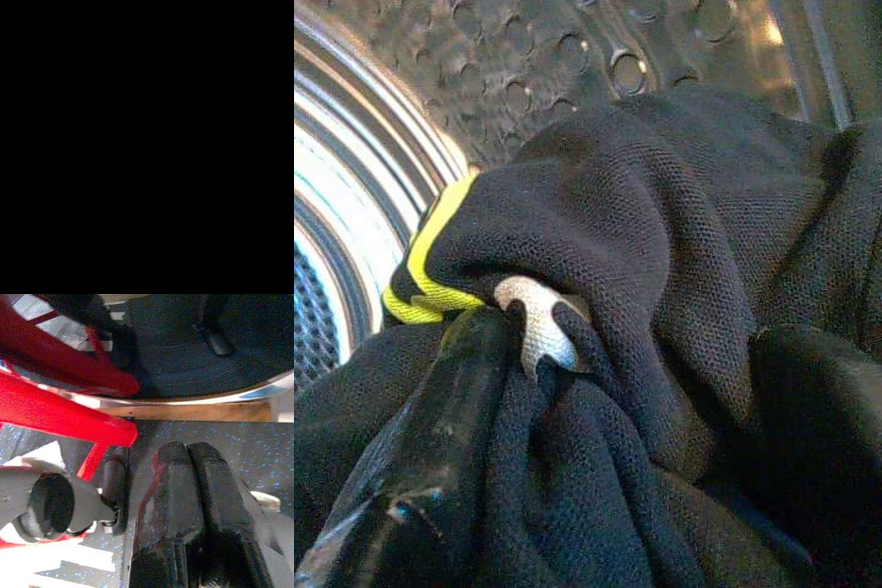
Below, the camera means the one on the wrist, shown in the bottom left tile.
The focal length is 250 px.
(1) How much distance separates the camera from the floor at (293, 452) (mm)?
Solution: ~557 mm
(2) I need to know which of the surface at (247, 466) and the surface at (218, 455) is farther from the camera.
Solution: the surface at (247, 466)
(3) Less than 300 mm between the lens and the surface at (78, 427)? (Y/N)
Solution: N
